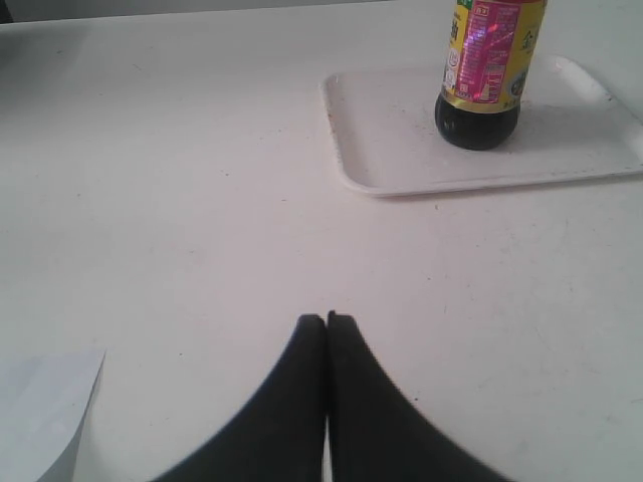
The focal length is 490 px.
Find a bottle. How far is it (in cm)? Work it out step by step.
Position in the image: (494, 34)
Opposite edges: (447, 61), (525, 78)
Size in the image = √((525 - 447)² + (78 - 61)²) = 80 px
Real size ≈ 5.8 cm
Depth = focal length · real size / size in the image = 490 · 5.8 / 80 = 35.5 cm
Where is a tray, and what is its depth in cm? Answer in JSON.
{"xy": [577, 133], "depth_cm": 42.0}
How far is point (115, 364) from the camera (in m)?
0.264
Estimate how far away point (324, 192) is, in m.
0.370
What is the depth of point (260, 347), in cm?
26.9
